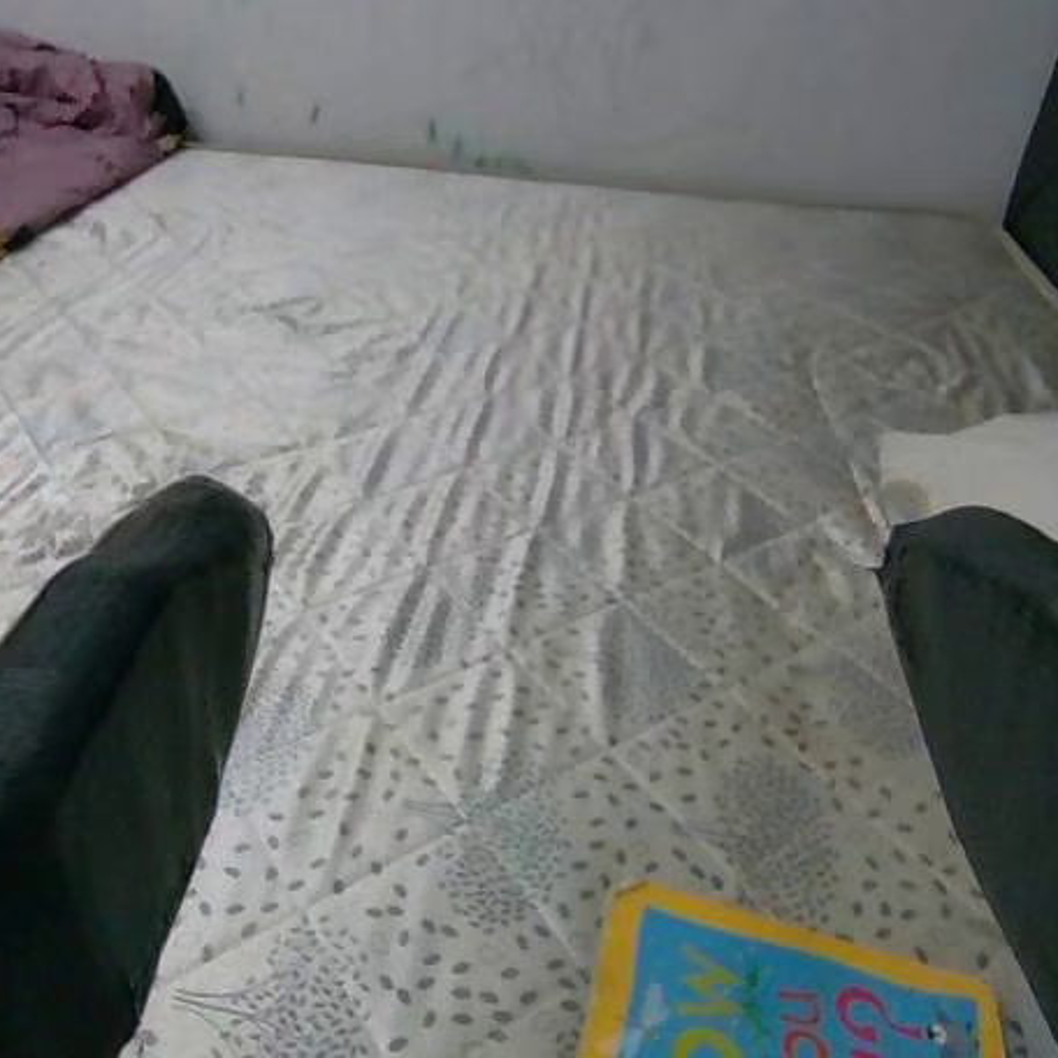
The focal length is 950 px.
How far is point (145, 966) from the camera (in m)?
0.07
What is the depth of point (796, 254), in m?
1.24
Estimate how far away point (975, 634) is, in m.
0.09
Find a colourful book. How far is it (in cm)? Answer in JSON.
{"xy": [790, 984], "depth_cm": 46.3}
